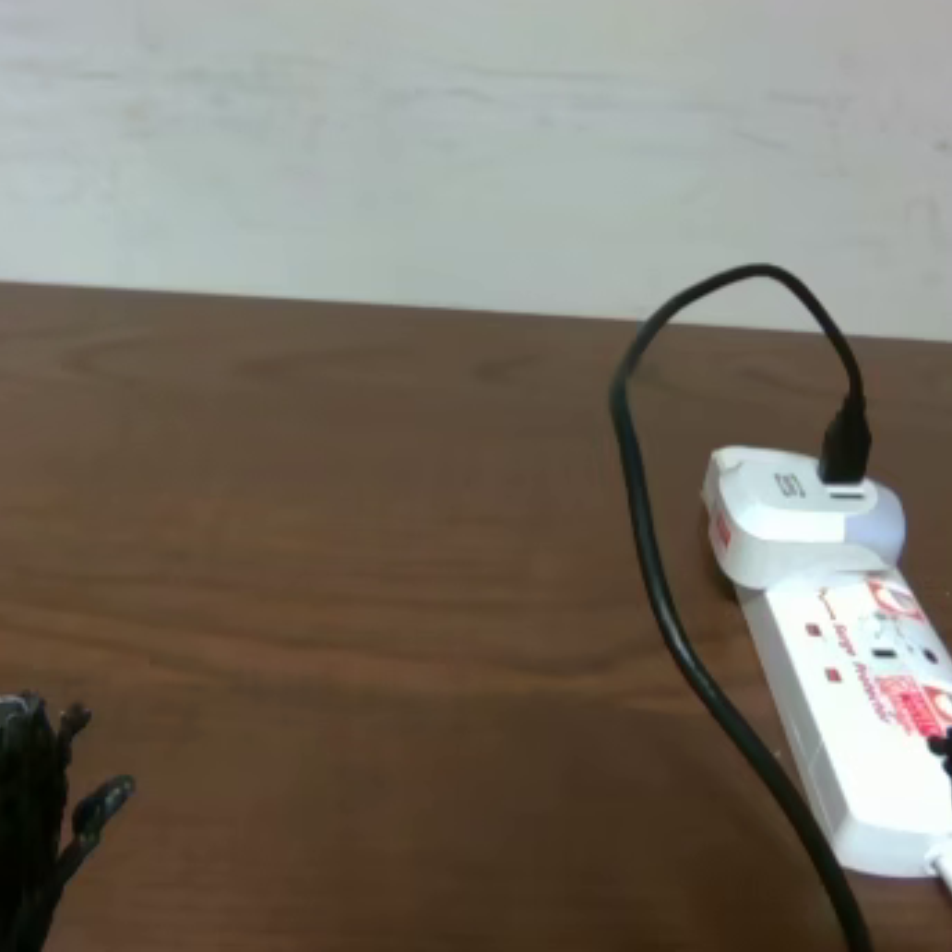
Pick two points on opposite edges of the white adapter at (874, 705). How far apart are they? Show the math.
Actual size ≈ 15.9 cm
Edges: (779, 451), (936, 871)
Apparent size = √((936 − 779)² + (871 − 451)²) = 448 px
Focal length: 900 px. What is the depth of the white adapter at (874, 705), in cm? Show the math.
Depth = focal length × actual size ÷ apparent size = 900 × 15.9 ÷ 448 = 31.9 cm
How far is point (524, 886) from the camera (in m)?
0.263
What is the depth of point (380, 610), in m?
0.363
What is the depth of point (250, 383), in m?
0.518
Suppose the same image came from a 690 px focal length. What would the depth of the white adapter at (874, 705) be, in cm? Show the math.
Depth = focal length × actual size ÷ apparent size = 690 × 15.9 ÷ 448 = 24.5 cm
